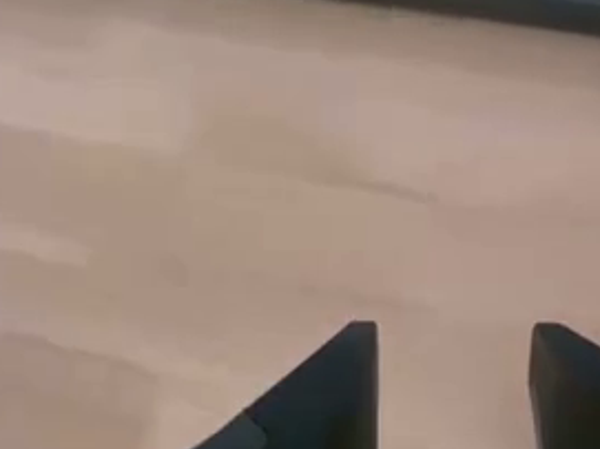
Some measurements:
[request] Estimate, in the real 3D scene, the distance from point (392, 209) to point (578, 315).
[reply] Around 93 millimeters
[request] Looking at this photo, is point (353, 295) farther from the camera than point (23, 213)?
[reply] No
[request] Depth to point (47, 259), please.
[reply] Around 338 millimeters
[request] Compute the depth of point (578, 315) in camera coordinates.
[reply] Around 279 millimeters
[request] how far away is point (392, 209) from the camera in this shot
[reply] Around 319 millimeters
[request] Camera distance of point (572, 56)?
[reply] Around 343 millimeters
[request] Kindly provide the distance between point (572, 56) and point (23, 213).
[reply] Around 276 millimeters
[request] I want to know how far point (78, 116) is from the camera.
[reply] Around 377 millimeters
